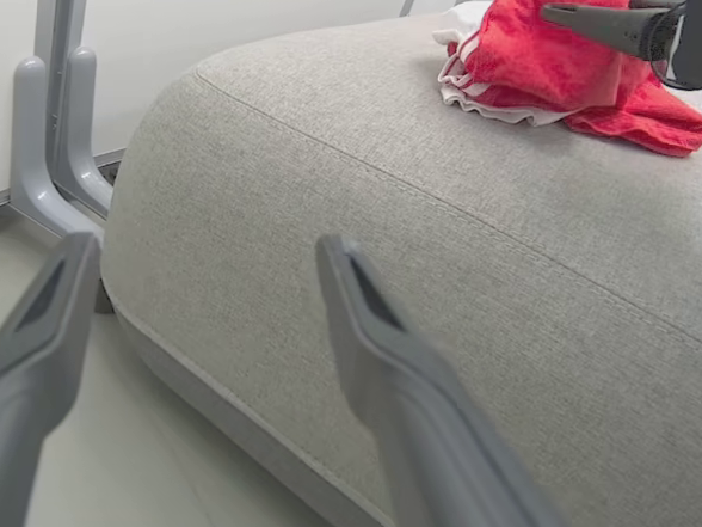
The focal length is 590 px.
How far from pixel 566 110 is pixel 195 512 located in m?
0.43

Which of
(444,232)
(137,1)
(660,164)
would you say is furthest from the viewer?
(137,1)

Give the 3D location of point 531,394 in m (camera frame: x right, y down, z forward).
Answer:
(0.094, 0.069, 0.343)

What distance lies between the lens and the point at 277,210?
1.242 ft

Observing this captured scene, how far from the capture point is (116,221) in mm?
463

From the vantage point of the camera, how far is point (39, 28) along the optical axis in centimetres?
54.3

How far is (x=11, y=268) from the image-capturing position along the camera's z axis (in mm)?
638

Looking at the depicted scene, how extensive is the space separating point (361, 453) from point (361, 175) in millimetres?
187

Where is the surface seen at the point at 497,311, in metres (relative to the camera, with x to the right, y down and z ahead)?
(0.077, 0.025, 0.342)

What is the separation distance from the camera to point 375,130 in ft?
1.26

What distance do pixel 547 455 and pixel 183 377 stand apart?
0.28 m

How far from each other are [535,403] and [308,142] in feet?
0.65

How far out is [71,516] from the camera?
1.494ft

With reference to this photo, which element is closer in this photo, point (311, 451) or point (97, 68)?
point (311, 451)

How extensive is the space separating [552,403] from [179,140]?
0.946 ft

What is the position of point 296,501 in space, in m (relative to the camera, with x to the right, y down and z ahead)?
(-0.051, 0.216, 0.549)

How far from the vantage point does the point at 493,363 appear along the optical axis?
34.7 centimetres

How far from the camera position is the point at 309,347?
0.40 meters

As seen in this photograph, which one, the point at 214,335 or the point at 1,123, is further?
the point at 1,123

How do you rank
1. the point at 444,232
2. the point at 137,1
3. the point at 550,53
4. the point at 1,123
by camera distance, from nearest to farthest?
the point at 444,232 < the point at 550,53 < the point at 1,123 < the point at 137,1

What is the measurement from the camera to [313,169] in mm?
373

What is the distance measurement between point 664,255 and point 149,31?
62.6cm
